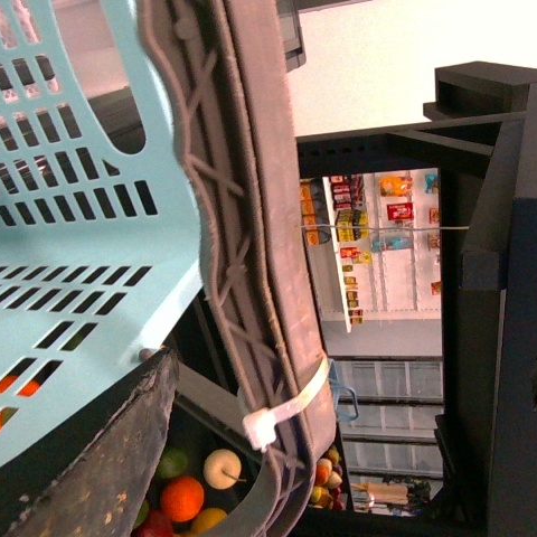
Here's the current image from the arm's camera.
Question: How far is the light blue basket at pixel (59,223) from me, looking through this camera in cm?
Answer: 31.5 cm

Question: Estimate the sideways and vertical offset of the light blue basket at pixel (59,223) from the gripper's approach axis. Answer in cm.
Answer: left 19.0 cm / down 5.8 cm

